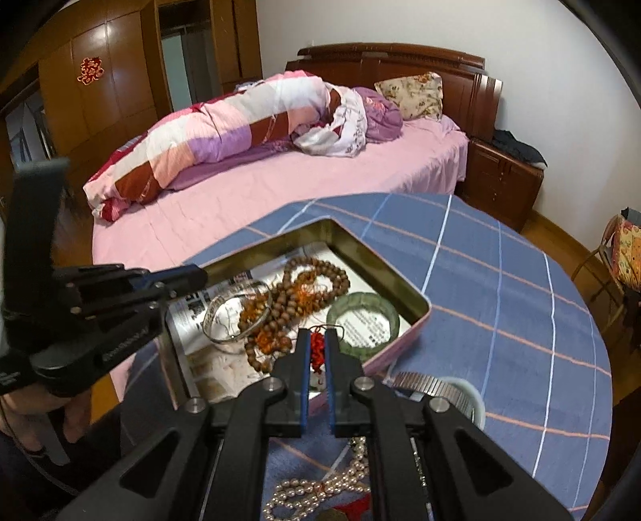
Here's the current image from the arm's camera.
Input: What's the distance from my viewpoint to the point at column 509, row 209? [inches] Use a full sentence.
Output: The z-distance from the camera to the point at column 509, row 209 is 45.6 inches.
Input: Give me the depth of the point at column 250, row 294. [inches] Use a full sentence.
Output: The point at column 250, row 294 lies at roughly 9.4 inches from the camera.
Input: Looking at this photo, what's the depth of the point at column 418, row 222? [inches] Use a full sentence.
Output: The z-distance from the camera to the point at column 418, row 222 is 12.0 inches.
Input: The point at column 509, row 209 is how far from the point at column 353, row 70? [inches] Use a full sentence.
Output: The distance of the point at column 353, row 70 from the point at column 509, row 209 is about 62.7 inches.
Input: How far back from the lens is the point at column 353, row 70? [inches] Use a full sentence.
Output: The camera sees the point at column 353, row 70 at a depth of 58.6 inches.
